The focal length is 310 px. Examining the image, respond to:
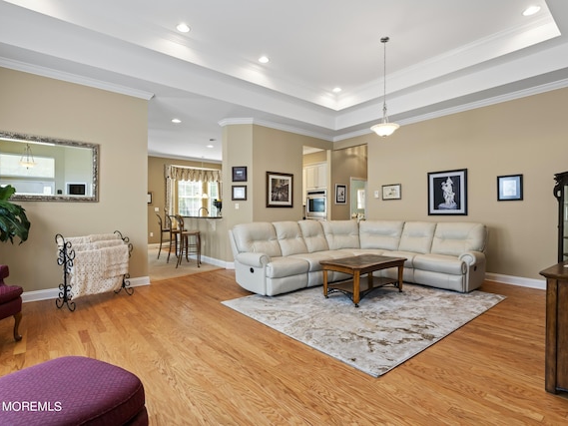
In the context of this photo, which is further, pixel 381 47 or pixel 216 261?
pixel 216 261

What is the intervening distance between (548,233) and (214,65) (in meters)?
5.36

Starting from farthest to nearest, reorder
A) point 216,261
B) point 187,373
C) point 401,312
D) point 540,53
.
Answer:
point 216,261 → point 540,53 → point 401,312 → point 187,373

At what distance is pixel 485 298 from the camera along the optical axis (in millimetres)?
3886

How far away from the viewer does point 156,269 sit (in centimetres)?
579

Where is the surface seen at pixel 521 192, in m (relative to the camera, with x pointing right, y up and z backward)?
(3.55, 0.31, -4.60)

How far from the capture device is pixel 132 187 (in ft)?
14.8

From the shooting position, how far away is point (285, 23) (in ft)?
12.1

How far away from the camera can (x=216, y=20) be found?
3.64 metres

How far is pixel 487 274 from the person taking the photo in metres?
4.94

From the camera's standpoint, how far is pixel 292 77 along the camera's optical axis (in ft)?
17.1

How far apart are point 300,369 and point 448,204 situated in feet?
14.4

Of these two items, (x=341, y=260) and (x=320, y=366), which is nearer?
(x=320, y=366)

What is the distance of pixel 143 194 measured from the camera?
15.2 feet

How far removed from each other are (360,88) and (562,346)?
4913mm

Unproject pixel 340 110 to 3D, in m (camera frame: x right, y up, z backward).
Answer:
(1.14, 2.06, -6.13)

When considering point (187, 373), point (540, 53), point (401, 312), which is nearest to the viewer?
point (187, 373)

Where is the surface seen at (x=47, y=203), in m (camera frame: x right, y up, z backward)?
(-2.99, 0.13, -3.83)

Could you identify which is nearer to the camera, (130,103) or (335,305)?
(335,305)

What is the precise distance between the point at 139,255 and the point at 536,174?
5.98 meters

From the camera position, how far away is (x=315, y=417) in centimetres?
171

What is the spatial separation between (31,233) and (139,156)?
5.51 ft

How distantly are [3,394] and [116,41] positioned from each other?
12.6ft
